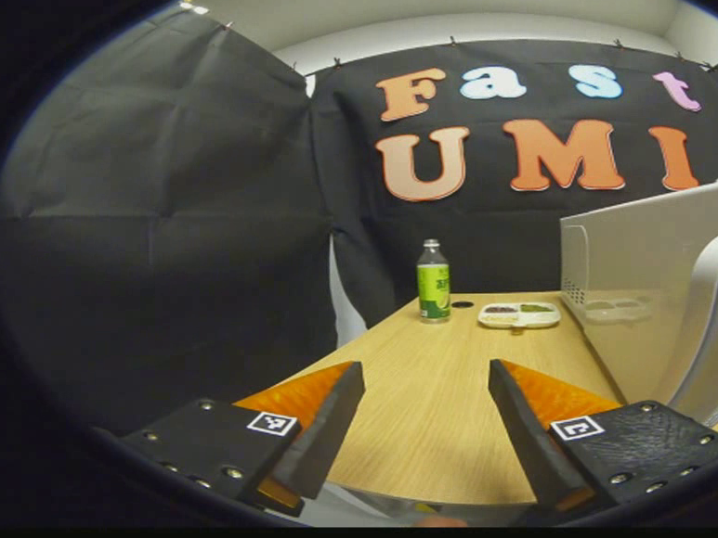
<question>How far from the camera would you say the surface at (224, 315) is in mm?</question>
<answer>The surface at (224, 315) has a depth from the camera of 706 mm.</answer>
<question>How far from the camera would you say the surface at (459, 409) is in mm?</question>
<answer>The surface at (459, 409) has a depth from the camera of 264 mm.</answer>
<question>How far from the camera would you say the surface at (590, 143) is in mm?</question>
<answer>The surface at (590, 143) has a depth from the camera of 613 mm.</answer>
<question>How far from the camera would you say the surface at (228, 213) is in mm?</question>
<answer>The surface at (228, 213) has a depth from the camera of 739 mm.</answer>
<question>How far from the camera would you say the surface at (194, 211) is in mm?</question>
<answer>The surface at (194, 211) has a depth from the camera of 642 mm.</answer>
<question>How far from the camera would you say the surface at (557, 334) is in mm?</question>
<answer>The surface at (557, 334) has a depth from the camera of 412 mm.</answer>
